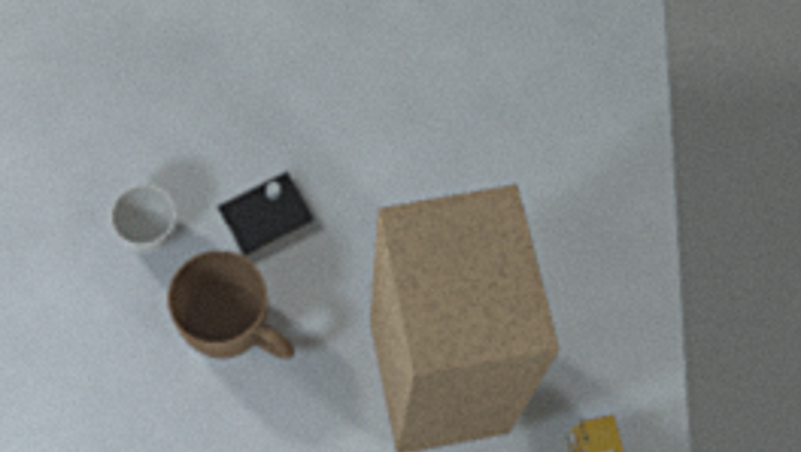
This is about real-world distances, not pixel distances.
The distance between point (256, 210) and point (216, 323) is 0.094 metres.
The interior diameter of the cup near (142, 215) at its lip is 0.046 metres.
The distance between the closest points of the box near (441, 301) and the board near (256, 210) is 0.092 metres.
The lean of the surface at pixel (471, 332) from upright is 90°.
